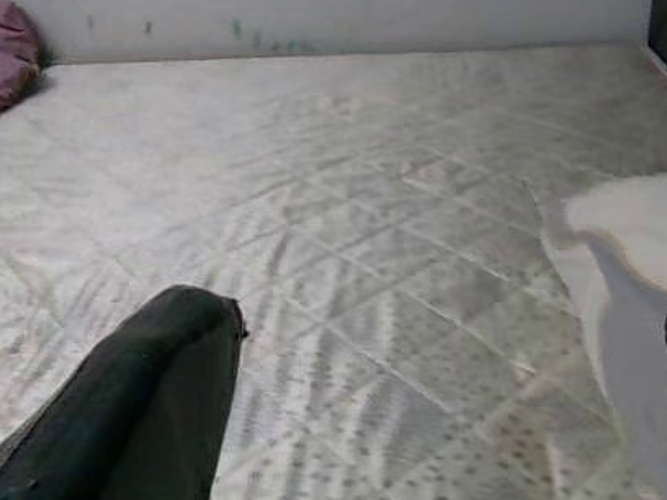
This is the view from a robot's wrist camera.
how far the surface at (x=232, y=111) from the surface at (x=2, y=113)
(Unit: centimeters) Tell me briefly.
From the surface at (x=232, y=111) to the surface at (x=2, y=113) it is 41.9 centimeters.
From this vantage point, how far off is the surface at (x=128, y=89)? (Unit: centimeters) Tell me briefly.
Relative to the camera, the surface at (x=128, y=89) sits at a depth of 130.4 centimeters.
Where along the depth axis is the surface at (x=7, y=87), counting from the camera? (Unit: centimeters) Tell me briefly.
The surface at (x=7, y=87) is at a depth of 126.9 centimeters.
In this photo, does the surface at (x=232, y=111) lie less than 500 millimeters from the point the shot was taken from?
Nope.
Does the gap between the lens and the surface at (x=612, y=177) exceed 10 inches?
Yep.
